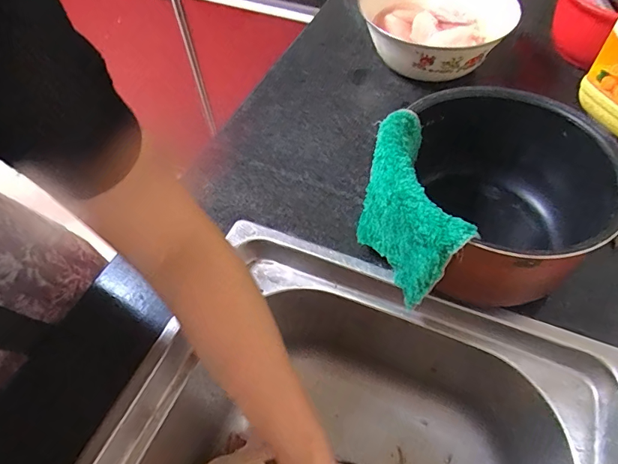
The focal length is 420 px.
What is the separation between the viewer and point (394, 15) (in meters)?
0.612

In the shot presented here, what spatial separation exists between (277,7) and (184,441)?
2.508 ft

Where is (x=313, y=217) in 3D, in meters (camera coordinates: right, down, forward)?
(0.006, -0.017, 0.471)

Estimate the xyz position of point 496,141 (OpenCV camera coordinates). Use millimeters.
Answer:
(204, -98, 444)

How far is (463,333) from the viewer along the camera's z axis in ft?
1.324

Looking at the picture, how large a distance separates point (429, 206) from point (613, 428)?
0.765 feet

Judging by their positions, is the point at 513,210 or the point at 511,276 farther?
the point at 513,210

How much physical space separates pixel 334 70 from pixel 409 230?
380 millimetres

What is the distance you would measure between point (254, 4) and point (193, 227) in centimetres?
70.8

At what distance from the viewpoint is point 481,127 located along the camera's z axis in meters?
0.441

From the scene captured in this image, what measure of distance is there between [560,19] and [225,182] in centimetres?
54.2

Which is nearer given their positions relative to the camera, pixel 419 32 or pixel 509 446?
pixel 509 446

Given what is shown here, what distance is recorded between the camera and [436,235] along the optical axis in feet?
1.018

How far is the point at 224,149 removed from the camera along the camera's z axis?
0.534 meters

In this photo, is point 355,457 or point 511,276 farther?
point 355,457

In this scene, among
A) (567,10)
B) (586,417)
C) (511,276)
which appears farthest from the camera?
(567,10)

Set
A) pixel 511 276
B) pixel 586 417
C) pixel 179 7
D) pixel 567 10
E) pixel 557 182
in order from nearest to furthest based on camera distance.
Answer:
pixel 511 276, pixel 586 417, pixel 557 182, pixel 567 10, pixel 179 7

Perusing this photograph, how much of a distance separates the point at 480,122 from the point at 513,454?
0.341 m

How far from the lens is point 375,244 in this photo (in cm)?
39.8

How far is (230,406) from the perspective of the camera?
523 millimetres

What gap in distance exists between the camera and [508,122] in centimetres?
42.4

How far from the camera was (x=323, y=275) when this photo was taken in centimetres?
43.9

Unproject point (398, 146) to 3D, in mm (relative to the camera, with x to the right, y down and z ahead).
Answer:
(78, -74, 360)
